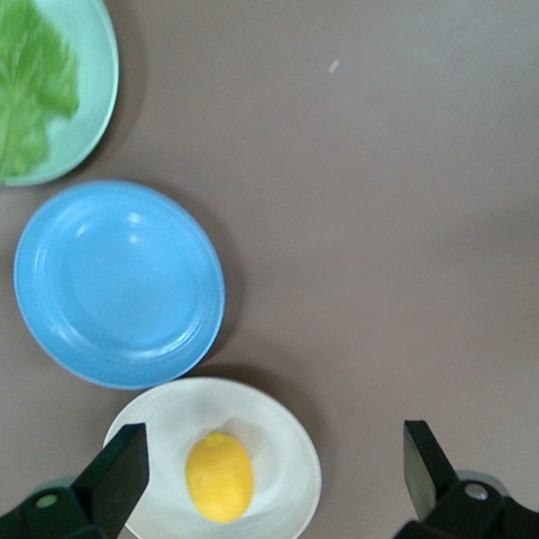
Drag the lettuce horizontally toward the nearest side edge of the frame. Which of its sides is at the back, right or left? right
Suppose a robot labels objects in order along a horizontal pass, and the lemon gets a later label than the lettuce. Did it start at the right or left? left
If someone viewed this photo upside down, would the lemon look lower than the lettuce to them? no
